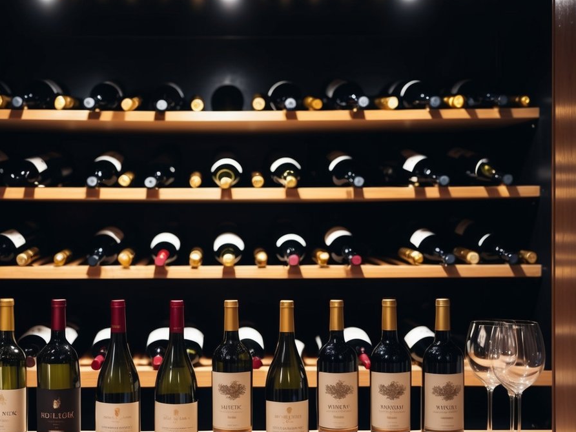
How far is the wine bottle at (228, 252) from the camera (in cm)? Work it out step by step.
Edges: (228, 232), (228, 267)
Physical size ≈ 12.1 cm
Size in pixels = 267 - 232 = 35 px
Focal length ≈ 710 px
Distance = focal length * physical size / size in pixels = 710 * 12.1 / 35 = 245.5 cm
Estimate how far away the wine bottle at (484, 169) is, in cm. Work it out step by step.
Edges: (447, 154), (513, 182)
Physical size ≈ 25.1 cm
Size in pixels = sqrt((513 - 447)^2 + (182 - 154)^2) = 72 px
Distance = focal length * physical size / size in pixels = 710 * 25.1 / 72 = 247.5 cm
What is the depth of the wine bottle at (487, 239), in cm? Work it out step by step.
Edges: (460, 220), (512, 265)
Physical size ≈ 23.6 cm
Size in pixels = sqrt((512 - 460)^2 + (265 - 220)^2) = 69 px
Distance = focal length * physical size / size in pixels = 710 * 23.6 / 69 = 242.8 cm
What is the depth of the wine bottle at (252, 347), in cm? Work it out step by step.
Edges: (241, 326), (260, 367)
Physical size ≈ 14.8 cm
Size in pixels = sqrt((260 - 241)^2 + (367 - 326)^2) = 45 px
Distance = focal length * physical size / size in pixels = 710 * 14.8 / 45 = 233.5 cm
